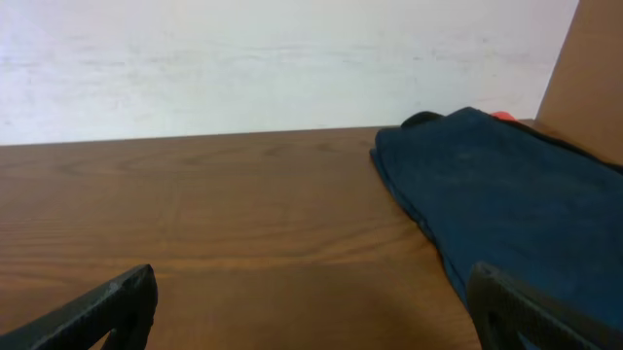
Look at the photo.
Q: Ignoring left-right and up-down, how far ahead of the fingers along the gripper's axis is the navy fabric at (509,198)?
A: 258 millimeters
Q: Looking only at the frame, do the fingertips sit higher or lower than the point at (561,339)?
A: higher
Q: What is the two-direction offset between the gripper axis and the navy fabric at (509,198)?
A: right: 238 millimeters, down: 111 millimeters
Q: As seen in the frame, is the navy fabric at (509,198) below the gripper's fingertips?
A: no
